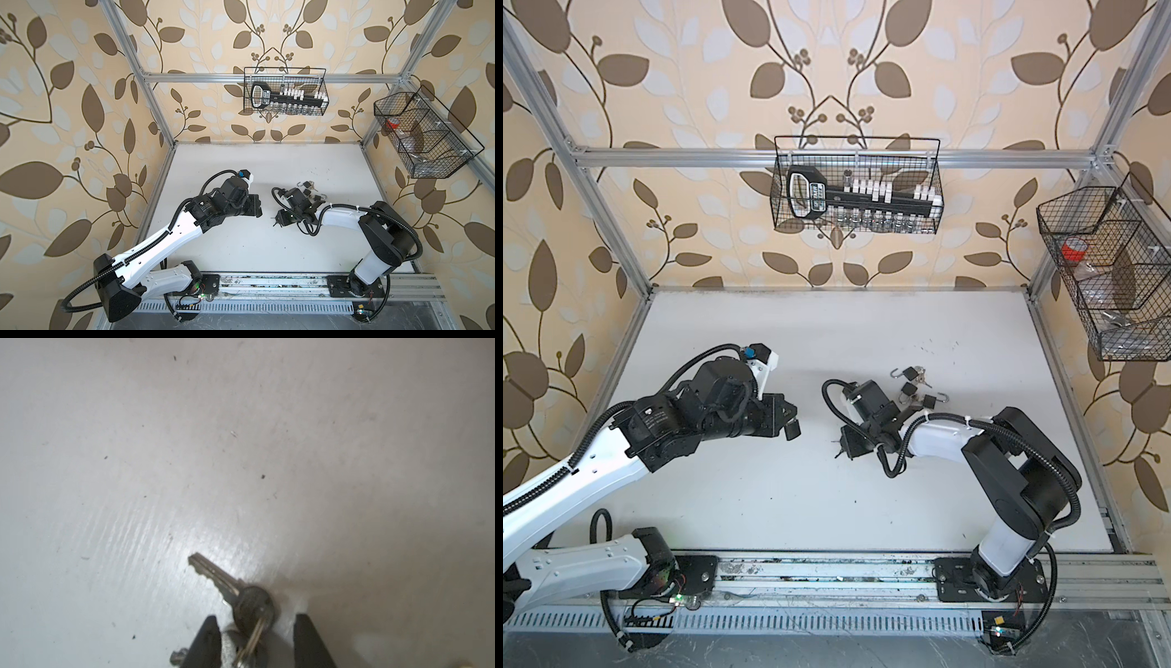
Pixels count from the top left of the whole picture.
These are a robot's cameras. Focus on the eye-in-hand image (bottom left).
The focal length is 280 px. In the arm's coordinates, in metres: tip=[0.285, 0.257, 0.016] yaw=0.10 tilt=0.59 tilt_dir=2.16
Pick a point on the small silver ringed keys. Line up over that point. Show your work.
Small silver ringed keys: pixel (249, 607)
Going straight down, the gripper lands at: (260, 621)
Offset right in the picture: about -0.005 m
Offset up in the picture: about 0.003 m
Picture right, in the arm's axes = (cos(yaw), sin(yaw)) = (cos(0.10), sin(0.10)) = (0.995, 0.100)
Picture up, in the arm's axes = (-sin(yaw), cos(yaw)) = (-0.100, 0.995)
Move = offset right * picture right + offset up * picture up = -0.005 * (0.995, 0.100) + 0.003 * (-0.100, 0.995) = (-0.005, 0.002) m
Target = tip + move = (0.285, 0.257) + (-0.005, 0.002) = (0.280, 0.259) m
Distance to move = sqrt((-0.005)^2 + 0.002^2) = 0.005 m
Lined up to begin with (within 0.02 m)? 0.005 < 0.02, so yes
